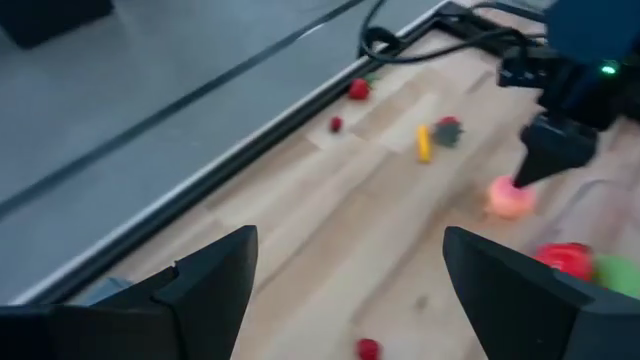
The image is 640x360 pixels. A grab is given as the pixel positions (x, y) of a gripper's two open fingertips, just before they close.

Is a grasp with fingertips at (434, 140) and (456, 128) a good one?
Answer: Yes

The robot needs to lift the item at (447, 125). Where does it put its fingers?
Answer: [[428, 117], [465, 151]]

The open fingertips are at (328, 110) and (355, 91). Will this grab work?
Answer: No

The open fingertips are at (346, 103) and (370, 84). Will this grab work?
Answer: Yes

